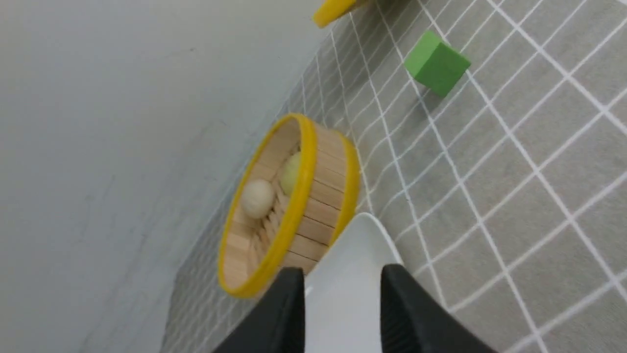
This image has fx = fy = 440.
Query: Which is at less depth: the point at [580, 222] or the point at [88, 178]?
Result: point at [580, 222]
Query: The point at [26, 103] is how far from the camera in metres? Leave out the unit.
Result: 0.673
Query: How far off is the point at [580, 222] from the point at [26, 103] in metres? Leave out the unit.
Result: 0.736
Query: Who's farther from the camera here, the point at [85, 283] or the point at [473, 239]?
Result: point at [85, 283]
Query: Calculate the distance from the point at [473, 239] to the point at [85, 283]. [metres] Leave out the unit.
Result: 0.757
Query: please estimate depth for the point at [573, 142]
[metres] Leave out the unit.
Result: 0.255
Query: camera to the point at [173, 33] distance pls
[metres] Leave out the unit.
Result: 0.671
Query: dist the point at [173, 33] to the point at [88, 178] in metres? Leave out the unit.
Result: 0.282
